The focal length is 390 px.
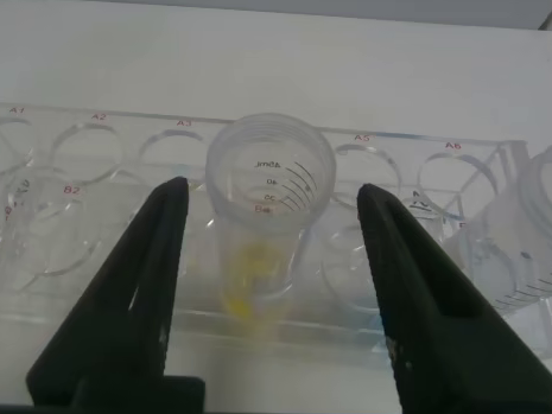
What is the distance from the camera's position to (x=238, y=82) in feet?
0.89

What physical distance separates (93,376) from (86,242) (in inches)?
6.00

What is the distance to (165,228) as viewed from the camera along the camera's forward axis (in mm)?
92

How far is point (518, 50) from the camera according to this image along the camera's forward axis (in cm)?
30.5

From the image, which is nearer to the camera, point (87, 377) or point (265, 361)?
point (87, 377)

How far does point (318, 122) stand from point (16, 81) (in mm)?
212

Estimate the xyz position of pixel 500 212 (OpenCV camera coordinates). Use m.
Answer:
(0.058, 0.002, 0.105)

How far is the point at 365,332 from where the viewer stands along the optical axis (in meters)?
0.19

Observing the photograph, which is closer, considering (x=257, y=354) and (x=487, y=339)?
(x=487, y=339)

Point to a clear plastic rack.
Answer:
[5,182]

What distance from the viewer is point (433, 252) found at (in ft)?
0.30

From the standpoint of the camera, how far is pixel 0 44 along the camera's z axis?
0.885ft

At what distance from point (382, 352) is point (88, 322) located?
15.3 cm

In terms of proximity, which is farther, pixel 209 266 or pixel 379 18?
pixel 379 18

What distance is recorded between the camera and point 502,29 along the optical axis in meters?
0.32

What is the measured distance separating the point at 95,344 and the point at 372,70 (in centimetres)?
27.0

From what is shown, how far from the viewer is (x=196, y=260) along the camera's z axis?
0.643ft

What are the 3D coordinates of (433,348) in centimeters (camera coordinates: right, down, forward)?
(2.9, 2.6, 7.3)
